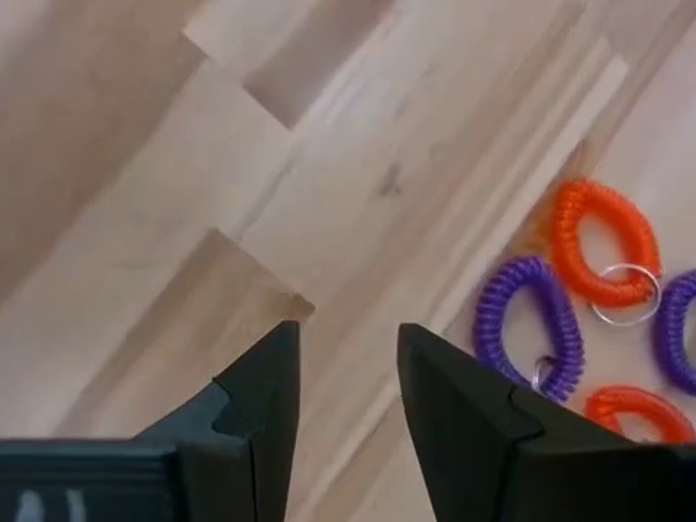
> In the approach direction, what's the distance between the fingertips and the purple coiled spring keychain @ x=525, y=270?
Roughly 7.4 cm
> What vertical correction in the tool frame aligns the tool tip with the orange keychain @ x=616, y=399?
Down: 6.8 cm
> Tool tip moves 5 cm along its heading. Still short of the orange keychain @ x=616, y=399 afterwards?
Yes
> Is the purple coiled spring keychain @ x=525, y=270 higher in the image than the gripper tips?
Yes
